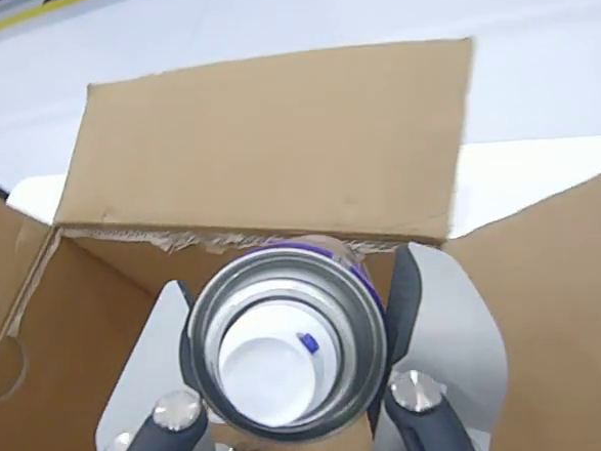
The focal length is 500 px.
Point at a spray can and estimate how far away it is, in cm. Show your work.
Pixel: (287, 329)
Edges: (189, 367), (383, 319)
Apparent span = √((383 - 189)² + (367 - 319)²) = 200 px
True span ≈ 3.9 cm
Depth = focal length × true span / apparent span = 500 × 3.9 / 200 = 9.8 cm
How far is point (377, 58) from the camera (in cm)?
29.7
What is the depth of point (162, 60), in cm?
195.1
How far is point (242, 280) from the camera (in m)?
0.10
